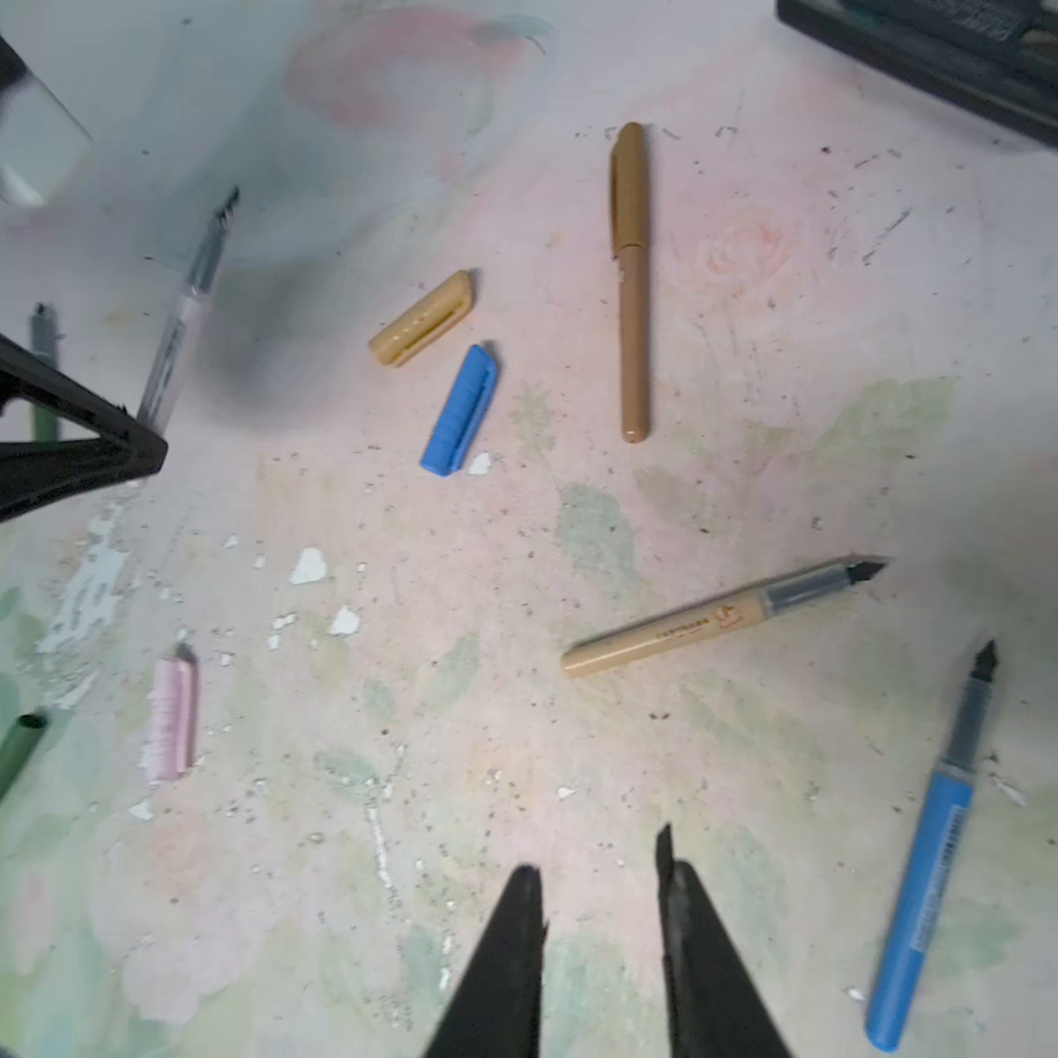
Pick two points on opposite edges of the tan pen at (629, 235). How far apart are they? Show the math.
True size ≈ 13.9 cm
Endpoints: (628, 123), (633, 442)
Apparent size = √((633 − 628)² + (442 − 123)²) = 319 px
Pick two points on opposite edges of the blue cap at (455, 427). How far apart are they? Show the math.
True size ≈ 5.6 cm
Endpoints: (436, 473), (488, 353)
Apparent size = √((488 − 436)² + (473 − 353)²) = 131 px
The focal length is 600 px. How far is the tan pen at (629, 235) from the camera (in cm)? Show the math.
Distance from the camera = focal length × true size ÷ apparent size = 600 × 13.9 ÷ 319 = 26.1 cm
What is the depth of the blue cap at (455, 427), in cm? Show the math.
Distance from the camera = focal length × true size ÷ apparent size = 600 × 5.6 ÷ 131 = 25.6 cm
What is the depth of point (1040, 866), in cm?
18.4
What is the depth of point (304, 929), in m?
0.26
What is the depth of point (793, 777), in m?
0.21
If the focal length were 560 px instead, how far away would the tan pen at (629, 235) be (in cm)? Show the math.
Distance from the camera = focal length × true size ÷ apparent size = 560 × 13.9 ÷ 319 = 24.4 cm
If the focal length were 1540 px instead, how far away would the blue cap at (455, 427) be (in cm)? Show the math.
Distance from the camera = focal length × true size ÷ apparent size = 1540 × 5.6 ÷ 131 = 65.8 cm
